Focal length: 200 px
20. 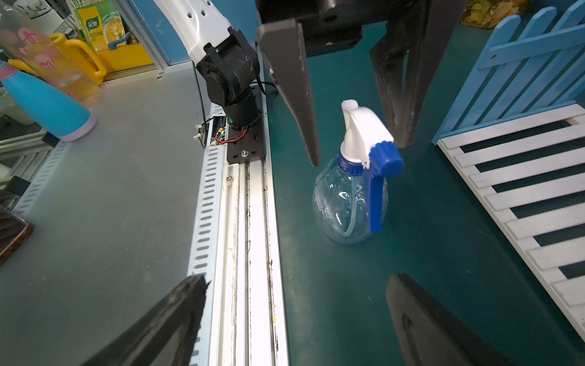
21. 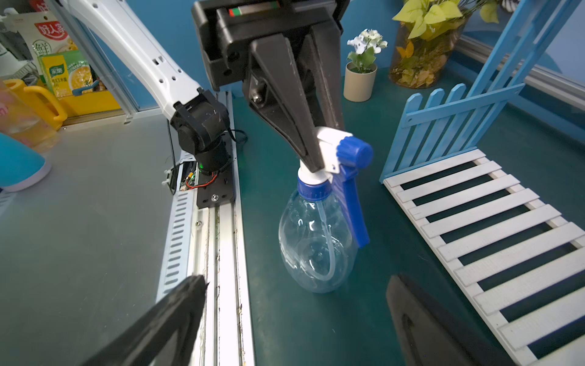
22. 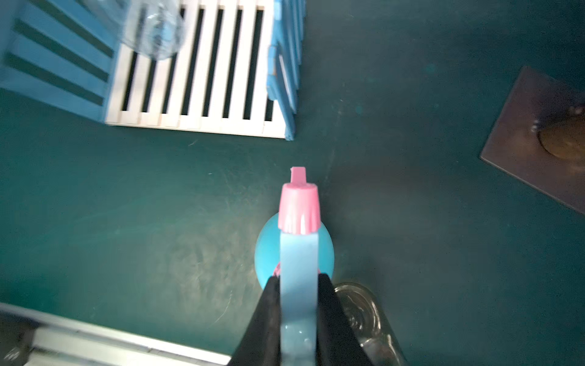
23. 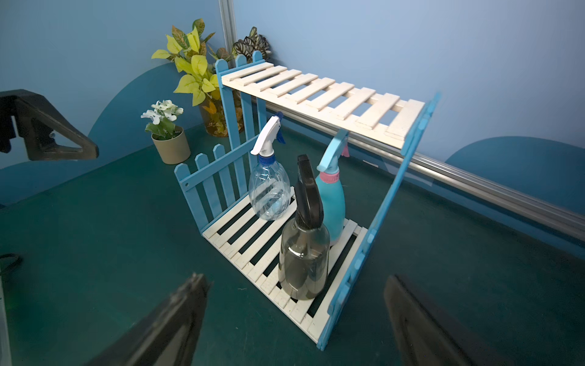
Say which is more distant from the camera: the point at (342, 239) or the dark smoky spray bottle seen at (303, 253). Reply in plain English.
The point at (342, 239) is further away.

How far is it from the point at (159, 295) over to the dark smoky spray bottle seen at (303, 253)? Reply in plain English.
About 26.6 centimeters.

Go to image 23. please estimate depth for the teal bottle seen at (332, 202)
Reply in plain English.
Maybe 35.5 centimeters.

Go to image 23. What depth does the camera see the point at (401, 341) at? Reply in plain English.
8.3 centimeters, roughly.

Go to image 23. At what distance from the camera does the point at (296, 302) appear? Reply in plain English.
I'd say 34.1 centimeters.

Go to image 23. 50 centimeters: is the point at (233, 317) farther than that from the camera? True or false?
False

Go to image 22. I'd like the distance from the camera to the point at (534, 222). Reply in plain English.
The depth is 26.6 centimeters.

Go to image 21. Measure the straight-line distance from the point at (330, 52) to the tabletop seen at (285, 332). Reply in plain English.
Looks like 29.1 centimeters.

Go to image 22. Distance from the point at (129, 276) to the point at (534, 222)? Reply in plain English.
Around 55.1 centimeters.

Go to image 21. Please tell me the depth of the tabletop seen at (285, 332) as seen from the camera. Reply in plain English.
Its depth is about 26.0 centimeters.

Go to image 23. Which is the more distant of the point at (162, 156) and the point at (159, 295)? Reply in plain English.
The point at (162, 156) is deeper.

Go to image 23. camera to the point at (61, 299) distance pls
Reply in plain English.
Roughly 34.0 centimeters.

